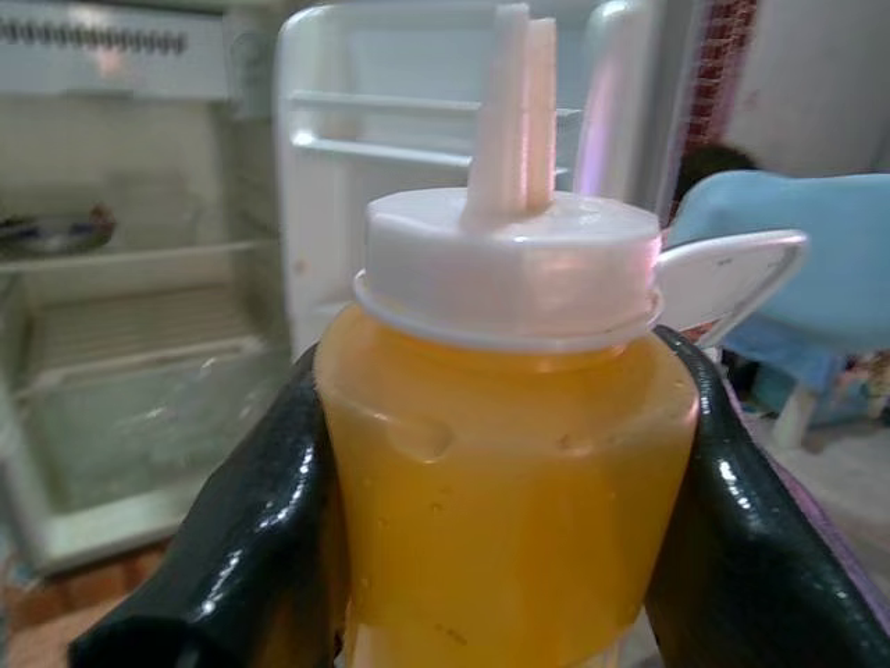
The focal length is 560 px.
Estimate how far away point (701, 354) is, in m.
0.078
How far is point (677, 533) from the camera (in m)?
0.066
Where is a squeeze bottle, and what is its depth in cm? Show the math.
Position in the image: (498, 543)
Opposite edges: (316, 361), (650, 326)
Size in the image = √((650 − 316)² + (361 − 326)²) = 336 px
Actual size ≈ 4.0 cm
Depth = focal length × actual size ÷ size in the image = 560 × 4.0 ÷ 336 = 6.7 cm
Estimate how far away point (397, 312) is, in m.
0.063
